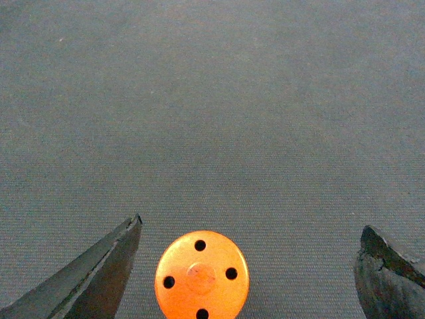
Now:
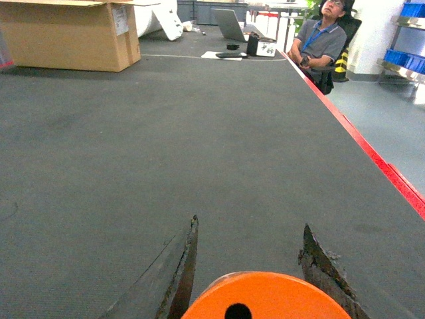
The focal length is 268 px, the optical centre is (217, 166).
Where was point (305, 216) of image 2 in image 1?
out of view
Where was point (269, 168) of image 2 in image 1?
[368, 99]
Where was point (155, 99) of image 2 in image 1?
out of view
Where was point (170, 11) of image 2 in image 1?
out of view
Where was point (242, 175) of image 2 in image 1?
[322, 116]
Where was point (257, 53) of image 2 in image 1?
out of view
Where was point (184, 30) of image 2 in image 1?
out of view
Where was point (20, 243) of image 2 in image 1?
out of view
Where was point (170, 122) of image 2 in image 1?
[181, 13]
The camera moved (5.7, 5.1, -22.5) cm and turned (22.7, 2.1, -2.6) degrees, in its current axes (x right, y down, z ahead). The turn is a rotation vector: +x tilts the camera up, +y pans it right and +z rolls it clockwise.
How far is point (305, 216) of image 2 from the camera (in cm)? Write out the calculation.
Same point in image 1: out of view, so can't triangulate
Depth by eye ≈ 42.8 cm
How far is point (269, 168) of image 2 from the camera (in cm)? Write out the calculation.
Same point in image 1: (368, 99)
Lens distortion: small
With the camera's turn undone = (368, 99) rotated by (-22.7, -2.1, 2.6) degrees = (354, 214)
Parallax in x = 354 − 269 = 85 px
Pixels from centre = 354 − 217 = 137 px
Depth = (focal length × move right − pixels from centre × move ahead) / parallax = (268 × 5.7 − 137 × (-22.5)) / 85 = (1527.6 − (-3082.5)) / 85 = 4610.1 / 85 = 54.2 cm
